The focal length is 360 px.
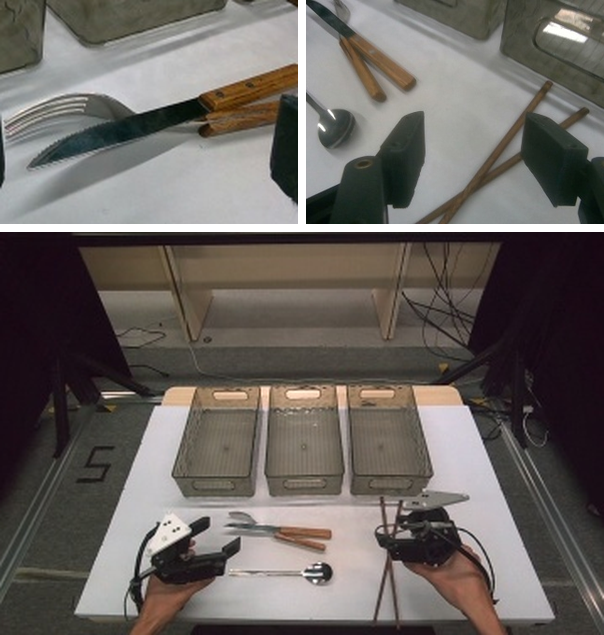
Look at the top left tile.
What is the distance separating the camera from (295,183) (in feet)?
0.307

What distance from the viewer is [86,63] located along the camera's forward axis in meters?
0.225

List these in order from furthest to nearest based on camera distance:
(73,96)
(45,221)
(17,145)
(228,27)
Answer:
(228,27), (73,96), (17,145), (45,221)

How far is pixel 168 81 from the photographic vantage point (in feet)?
0.763

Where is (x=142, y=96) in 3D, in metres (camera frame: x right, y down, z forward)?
(-0.005, -0.010, 0.217)

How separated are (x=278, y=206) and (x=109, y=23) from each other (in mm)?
144

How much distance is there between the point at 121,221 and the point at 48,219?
0.102 feet

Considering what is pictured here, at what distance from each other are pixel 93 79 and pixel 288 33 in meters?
0.188

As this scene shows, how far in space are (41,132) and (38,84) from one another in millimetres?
36

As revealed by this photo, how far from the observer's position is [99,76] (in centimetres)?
22.0

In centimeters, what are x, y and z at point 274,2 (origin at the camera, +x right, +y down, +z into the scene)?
(12.0, -10.6, 35.3)

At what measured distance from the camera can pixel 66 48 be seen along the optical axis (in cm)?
23.1

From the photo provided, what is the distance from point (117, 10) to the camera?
0.746 feet

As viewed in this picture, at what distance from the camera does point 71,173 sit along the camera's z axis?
0.167 m

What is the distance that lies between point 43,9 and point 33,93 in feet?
0.155

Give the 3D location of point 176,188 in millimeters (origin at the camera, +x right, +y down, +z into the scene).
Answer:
(13, 37, 177)

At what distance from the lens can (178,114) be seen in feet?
0.635

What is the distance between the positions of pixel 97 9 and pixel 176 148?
0.319ft

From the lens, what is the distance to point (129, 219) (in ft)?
0.522

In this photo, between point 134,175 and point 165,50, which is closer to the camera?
point 134,175

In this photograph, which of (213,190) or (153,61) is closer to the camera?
(213,190)

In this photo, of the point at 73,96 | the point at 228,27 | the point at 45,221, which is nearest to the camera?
the point at 45,221

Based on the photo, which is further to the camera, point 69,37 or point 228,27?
point 228,27
